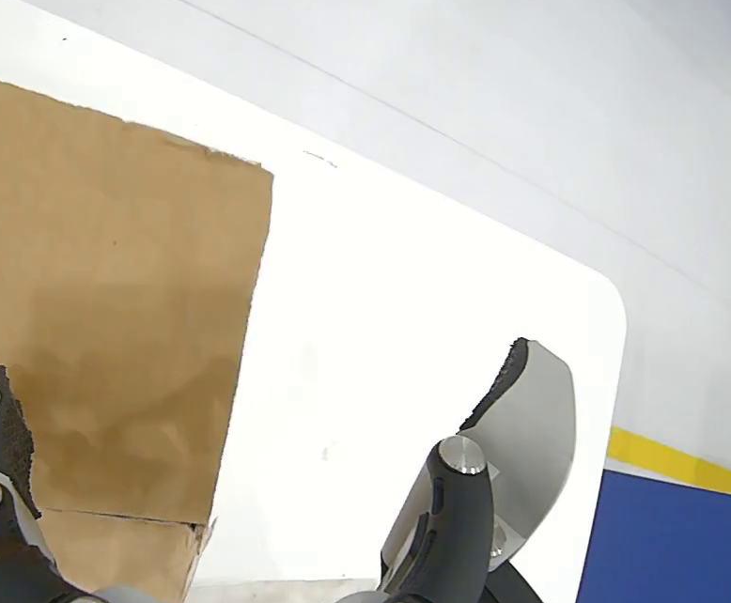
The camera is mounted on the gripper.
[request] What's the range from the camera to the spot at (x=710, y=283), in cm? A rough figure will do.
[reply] 188 centimetres
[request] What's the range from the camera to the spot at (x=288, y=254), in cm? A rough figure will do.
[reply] 33 centimetres
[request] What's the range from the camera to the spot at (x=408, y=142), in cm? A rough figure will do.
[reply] 123 centimetres
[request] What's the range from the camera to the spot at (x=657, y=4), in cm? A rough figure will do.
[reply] 188 centimetres
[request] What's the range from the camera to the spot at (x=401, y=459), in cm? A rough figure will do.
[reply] 37 centimetres
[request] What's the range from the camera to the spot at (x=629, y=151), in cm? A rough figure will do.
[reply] 169 centimetres
